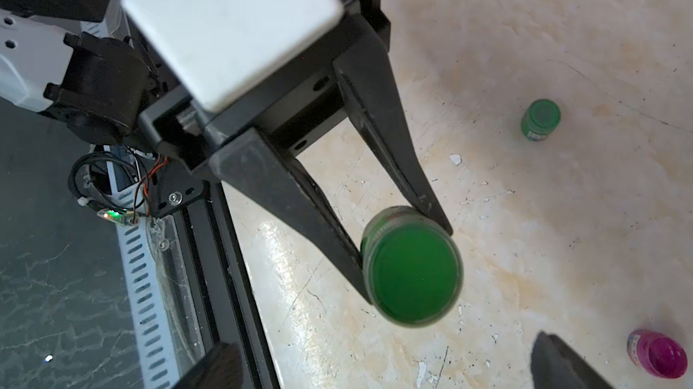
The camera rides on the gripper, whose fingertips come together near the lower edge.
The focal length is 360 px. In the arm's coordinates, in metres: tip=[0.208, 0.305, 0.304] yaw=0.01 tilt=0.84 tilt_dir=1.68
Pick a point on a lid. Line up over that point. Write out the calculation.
Lid: at (411, 274)
Where the gripper would land: (416, 318)
Gap right in the image ~ 0.006 m
Gap up in the image ~ 0.021 m
Image right, in the arm's axes = (cos(yaw), sin(yaw)) = (cos(0.01), sin(0.01)) = (1.000, 0.010)
Image up, in the arm's axes = (-sin(yaw), cos(yaw)) = (-0.010, 1.000)
Move = gap right * image right + gap up * image up = 0.006 * (1.000, 0.010) + 0.021 * (-0.010, 1.000) = (0.006, 0.021) m
Goal = tip + move = (0.208, 0.305) + (0.006, 0.021) = (0.214, 0.326) m
Length of the move = sqrt(0.006**2 + 0.021**2) = 0.022 m
Lined up already (within 0.02 m)? 0.022 >= 0.02, so no
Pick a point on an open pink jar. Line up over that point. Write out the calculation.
Open pink jar: at (657, 354)
Where the gripper would land: (416, 318)
Gap right in the image ~ 0.209 m
Gap up in the image ~ -0.023 m
Image right, in the arm's axes = (cos(yaw), sin(yaw)) = (cos(0.01), sin(0.01)) = (1.000, 0.010)
Image up, in the arm's axes = (-sin(yaw), cos(yaw)) = (-0.010, 1.000)
Move = gap right * image right + gap up * image up = 0.209 * (1.000, 0.010) + (-0.023) * (-0.010, 1.000) = (0.209, -0.021) m
Goal = tip + move = (0.208, 0.305) + (0.209, -0.021) = (0.417, 0.284) m
Length of the move = sqrt(0.209**2 + (-0.021)**2) = 0.210 m
Lined up already (within 0.02 m)? 0.210 >= 0.02, so no
